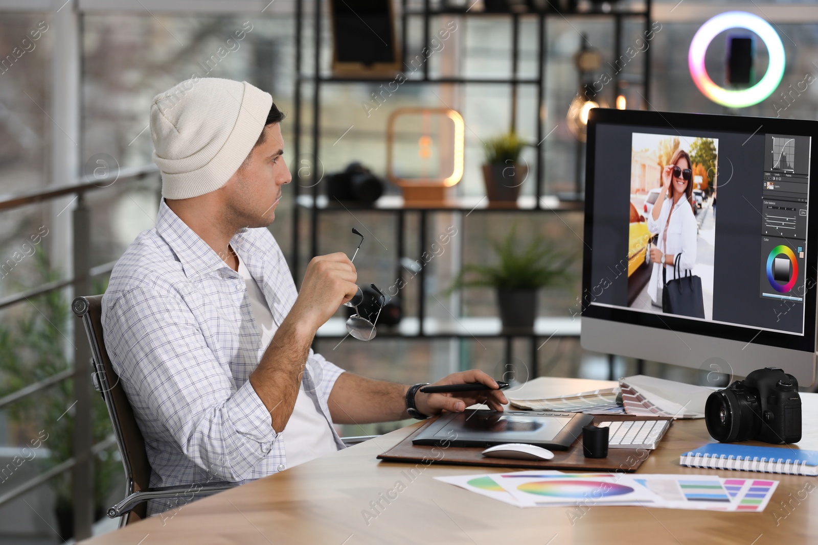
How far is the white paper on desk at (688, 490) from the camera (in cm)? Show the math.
Edges: (634, 481), (723, 485)
Real size ≈ 13.2 cm
Apparent size = √((723 − 634)² + (485 − 481)²) = 89 px
Focal length ≈ 2260 px
Depth = focal length × real size ÷ apparent size = 2260 × 13.2 ÷ 89 = 335.2 cm
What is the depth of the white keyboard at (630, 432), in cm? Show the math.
Edges: (598, 424), (669, 424)
Real size ≈ 11.3 cm
Apparent size = 669 − 598 = 71 px
Depth = focal length × real size ÷ apparent size = 2260 × 11.3 ÷ 71 = 359.7 cm
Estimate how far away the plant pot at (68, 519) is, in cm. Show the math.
Edges: (54, 514), (104, 514)
Real size ≈ 12.1 cm
Apparent size = 104 − 54 = 50 px
Depth = focal length × real size ÷ apparent size = 2260 × 12.1 ÷ 50 = 546.9 cm
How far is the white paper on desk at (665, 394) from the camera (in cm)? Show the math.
Edges: (619, 382), (713, 391)
Real size ≈ 16.0 cm
Apparent size = √((713 − 619)² + (391 − 382)²) = 94 px
Depth = focal length × real size ÷ apparent size = 2260 × 16.0 ÷ 94 = 384.7 cm
